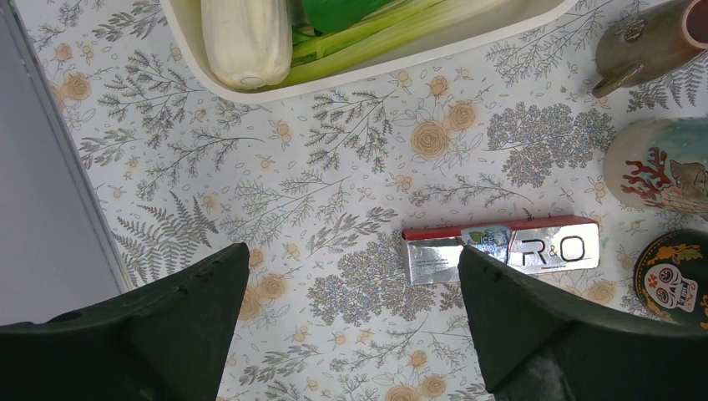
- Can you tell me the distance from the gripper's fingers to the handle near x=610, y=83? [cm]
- Roughly 32.8 cm.
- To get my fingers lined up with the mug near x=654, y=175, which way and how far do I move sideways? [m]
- 0.264 m to the right.
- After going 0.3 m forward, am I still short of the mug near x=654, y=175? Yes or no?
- no
